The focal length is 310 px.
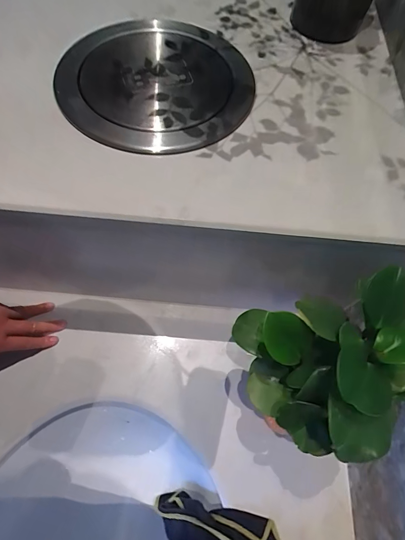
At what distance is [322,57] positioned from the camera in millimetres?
417

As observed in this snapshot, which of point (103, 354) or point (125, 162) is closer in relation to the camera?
point (125, 162)

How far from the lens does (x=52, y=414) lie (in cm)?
44.3

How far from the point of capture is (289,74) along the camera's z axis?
39.9 centimetres

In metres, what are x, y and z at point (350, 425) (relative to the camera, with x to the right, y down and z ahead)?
(0.118, 0.124, 0.251)

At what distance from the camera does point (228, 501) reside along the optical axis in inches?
16.31

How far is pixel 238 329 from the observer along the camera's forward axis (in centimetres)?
34.0

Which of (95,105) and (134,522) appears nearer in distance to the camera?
(95,105)

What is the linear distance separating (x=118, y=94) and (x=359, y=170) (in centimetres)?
28.3

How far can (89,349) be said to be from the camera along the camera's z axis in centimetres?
47.6

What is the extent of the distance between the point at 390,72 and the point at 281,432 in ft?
1.673

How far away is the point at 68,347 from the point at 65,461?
0.582ft

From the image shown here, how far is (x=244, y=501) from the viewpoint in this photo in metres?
0.414

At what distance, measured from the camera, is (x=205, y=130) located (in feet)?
1.121

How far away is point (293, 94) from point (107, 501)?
66.3cm

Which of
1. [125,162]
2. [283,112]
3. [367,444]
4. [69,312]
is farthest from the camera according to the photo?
[69,312]

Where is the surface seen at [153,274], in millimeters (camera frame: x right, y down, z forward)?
(-78, 8, 496)

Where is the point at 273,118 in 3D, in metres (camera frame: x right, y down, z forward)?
(0.082, -0.174, 0.361)

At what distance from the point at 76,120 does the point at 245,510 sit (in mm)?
517

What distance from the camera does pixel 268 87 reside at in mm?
380

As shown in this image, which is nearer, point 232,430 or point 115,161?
point 115,161

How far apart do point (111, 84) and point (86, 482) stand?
0.580 meters

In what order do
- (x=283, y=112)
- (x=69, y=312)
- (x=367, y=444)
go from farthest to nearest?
1. (x=69, y=312)
2. (x=283, y=112)
3. (x=367, y=444)
